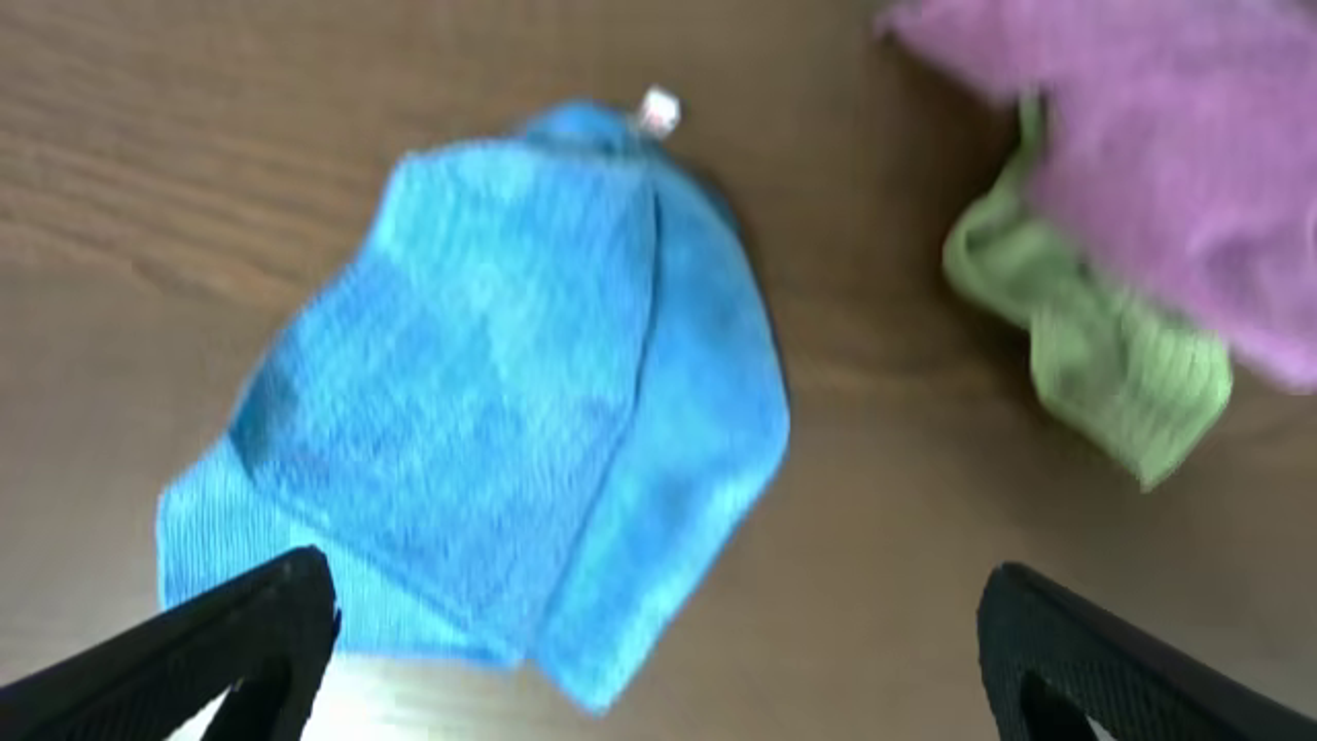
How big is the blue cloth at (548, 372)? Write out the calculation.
Actual size ≈ 22.8 cm
Edge pixels: (353, 649), (688, 177)
Size in the image = √((688 - 353)² + (649 - 177)²) = 579 px
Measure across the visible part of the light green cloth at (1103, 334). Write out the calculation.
Actual size ≈ 14.1 cm
Edge pixels: (994, 190), (1190, 449)
Size in the image = √((1190 - 994)² + (449 - 190)²) = 325 px
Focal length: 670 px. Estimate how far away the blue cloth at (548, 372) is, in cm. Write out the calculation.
Depth = focal length × actual size / size in the image = 670 × 22.8 / 579 = 26.4 cm
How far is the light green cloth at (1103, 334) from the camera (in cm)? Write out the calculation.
Depth = focal length × actual size / size in the image = 670 × 14.1 / 325 = 29.1 cm
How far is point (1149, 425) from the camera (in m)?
0.29
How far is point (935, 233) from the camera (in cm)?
31.8
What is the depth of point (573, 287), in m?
0.27
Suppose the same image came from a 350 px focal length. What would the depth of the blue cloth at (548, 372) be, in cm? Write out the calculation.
Depth = focal length × actual size / size in the image = 350 × 22.8 / 579 = 13.8 cm
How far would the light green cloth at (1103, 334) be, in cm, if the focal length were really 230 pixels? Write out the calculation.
Depth = focal length × actual size / size in the image = 230 × 14.1 / 325 = 10.0 cm
